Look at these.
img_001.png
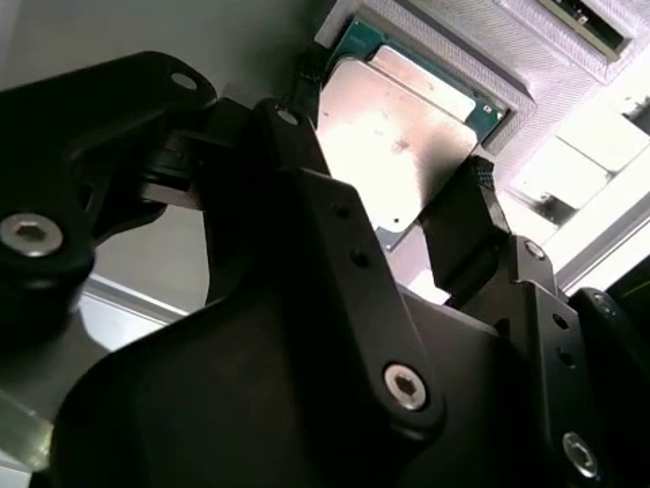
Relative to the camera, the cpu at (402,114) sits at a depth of 0.138 m.
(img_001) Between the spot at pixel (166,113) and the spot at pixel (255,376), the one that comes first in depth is the spot at pixel (255,376).
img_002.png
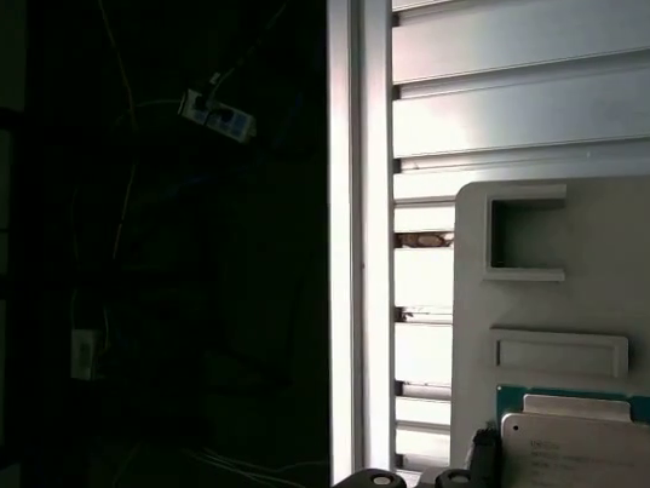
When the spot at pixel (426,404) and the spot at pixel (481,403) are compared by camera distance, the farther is the spot at pixel (426,404).
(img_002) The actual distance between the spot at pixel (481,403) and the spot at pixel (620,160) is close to 0.113 m.
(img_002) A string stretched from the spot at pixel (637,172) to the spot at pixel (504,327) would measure 0.086 m.
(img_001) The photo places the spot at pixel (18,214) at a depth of 0.067 m.
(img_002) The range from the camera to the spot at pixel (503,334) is 0.169 m.
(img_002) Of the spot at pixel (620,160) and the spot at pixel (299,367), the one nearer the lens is the spot at pixel (620,160).
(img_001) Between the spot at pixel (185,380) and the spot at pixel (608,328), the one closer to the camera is the spot at pixel (185,380).
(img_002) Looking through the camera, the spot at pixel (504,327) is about 0.170 m away.
